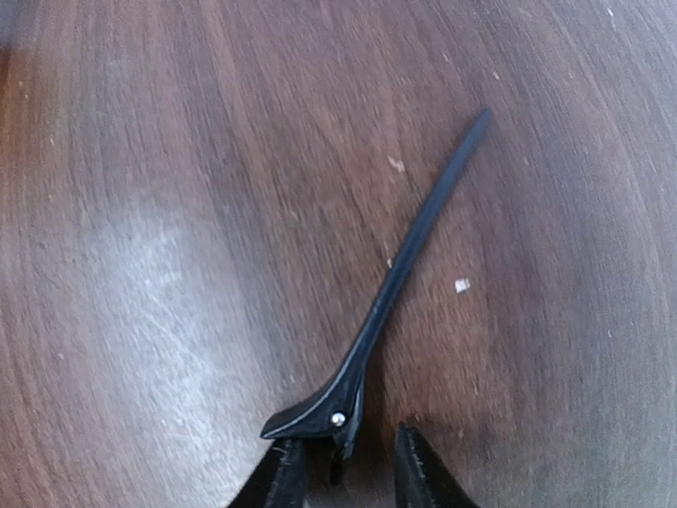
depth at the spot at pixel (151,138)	3.9 in
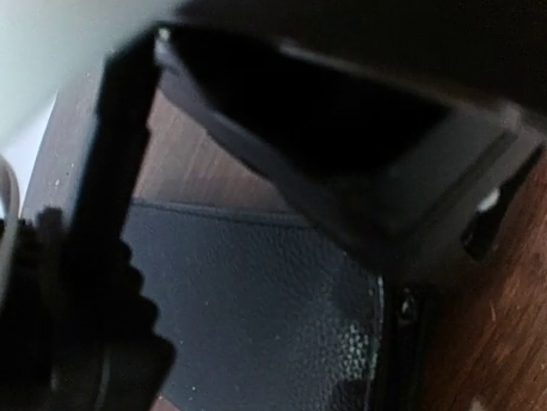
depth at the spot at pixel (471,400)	4.5 in
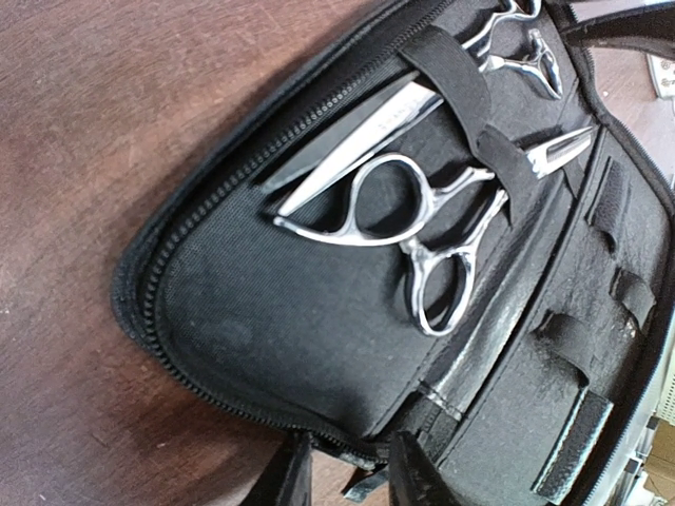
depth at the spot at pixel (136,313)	2.7 in
